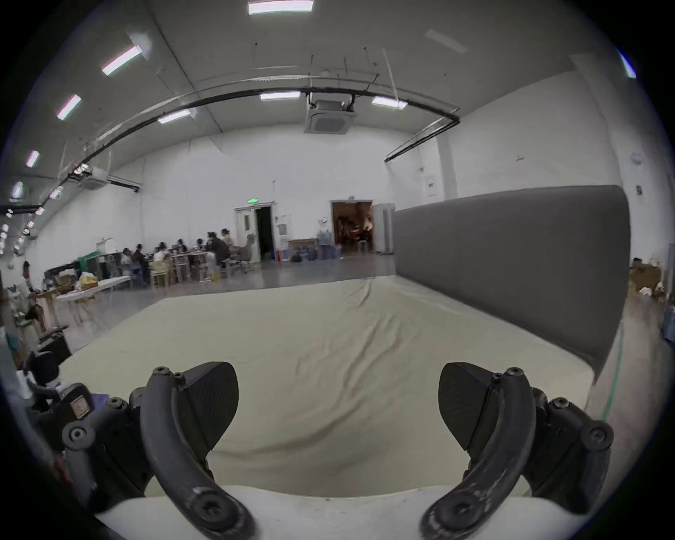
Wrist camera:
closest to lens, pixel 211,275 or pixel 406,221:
Pixel 406,221
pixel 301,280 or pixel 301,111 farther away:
Pixel 301,111
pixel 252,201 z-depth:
6.48 m
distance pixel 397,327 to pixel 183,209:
8.31 m
